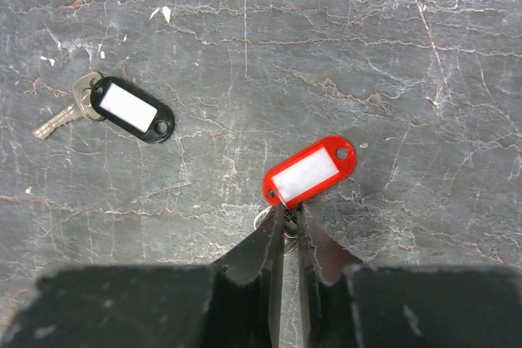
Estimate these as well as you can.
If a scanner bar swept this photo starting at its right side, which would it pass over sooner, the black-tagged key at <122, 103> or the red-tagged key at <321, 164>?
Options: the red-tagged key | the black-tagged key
the red-tagged key
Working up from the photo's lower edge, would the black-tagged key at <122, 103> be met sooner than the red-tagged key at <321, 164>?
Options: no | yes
no
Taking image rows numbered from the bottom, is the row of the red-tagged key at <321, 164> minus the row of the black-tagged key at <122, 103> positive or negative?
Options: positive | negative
negative
